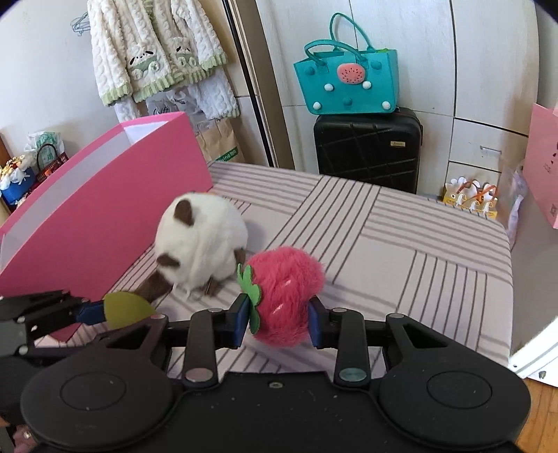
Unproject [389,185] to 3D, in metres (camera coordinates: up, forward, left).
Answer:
(0.192, 0.810, -0.387)

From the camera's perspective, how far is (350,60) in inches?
23.71

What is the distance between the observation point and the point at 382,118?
698 millimetres

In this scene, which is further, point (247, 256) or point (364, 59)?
point (364, 59)

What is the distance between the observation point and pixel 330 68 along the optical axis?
0.645 m

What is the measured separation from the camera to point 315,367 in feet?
0.520

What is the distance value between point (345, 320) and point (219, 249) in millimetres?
130

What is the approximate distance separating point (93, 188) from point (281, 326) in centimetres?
21.6

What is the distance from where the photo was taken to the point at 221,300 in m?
0.213

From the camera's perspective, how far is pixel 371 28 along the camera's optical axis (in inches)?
23.99

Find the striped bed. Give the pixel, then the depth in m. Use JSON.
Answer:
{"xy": [401, 251], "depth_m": 0.209}

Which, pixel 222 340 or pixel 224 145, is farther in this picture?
pixel 224 145

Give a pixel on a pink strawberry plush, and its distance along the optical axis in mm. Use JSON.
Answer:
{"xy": [288, 293], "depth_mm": 133}

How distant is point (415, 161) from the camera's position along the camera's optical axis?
71.1 cm

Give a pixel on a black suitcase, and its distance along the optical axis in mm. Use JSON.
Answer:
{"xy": [370, 150], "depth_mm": 750}

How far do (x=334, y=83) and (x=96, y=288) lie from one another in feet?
2.610

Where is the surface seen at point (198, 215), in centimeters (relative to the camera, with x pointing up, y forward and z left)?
(2.0, 18.8, 5.7)

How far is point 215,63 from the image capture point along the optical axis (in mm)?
906

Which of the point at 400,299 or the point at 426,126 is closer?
the point at 400,299

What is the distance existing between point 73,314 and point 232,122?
1312 mm
